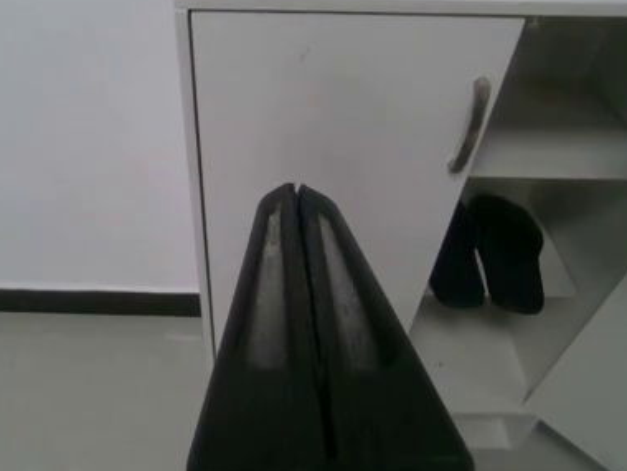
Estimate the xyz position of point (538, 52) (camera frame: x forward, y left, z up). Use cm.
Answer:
(79.9, -31.4, 25.8)

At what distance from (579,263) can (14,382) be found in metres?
1.041

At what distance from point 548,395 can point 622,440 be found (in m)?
0.112

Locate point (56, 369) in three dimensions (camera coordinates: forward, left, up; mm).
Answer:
(1070, 527, -275)

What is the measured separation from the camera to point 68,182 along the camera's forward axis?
0.903 metres

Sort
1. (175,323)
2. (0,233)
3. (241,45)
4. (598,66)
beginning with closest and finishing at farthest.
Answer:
(241,45)
(598,66)
(0,233)
(175,323)

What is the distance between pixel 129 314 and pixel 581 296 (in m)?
0.862

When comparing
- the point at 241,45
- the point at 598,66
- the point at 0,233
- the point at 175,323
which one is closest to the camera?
the point at 241,45

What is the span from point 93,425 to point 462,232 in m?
0.763

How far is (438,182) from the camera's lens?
55.6cm

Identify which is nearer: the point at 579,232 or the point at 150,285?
the point at 579,232

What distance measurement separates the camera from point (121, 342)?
3.686ft

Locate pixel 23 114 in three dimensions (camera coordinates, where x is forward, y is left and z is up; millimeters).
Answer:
(796, 449, 187)

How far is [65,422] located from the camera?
1.009m

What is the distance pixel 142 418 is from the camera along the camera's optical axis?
3.390ft

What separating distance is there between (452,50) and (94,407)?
93.4 cm

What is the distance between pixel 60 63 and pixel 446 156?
558mm

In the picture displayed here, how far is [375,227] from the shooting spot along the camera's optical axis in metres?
0.596

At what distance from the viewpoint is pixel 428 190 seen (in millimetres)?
563

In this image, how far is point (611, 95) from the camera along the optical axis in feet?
2.536

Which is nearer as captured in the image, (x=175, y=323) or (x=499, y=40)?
(x=499, y=40)

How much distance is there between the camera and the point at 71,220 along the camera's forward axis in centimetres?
96.7

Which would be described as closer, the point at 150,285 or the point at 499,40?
the point at 499,40
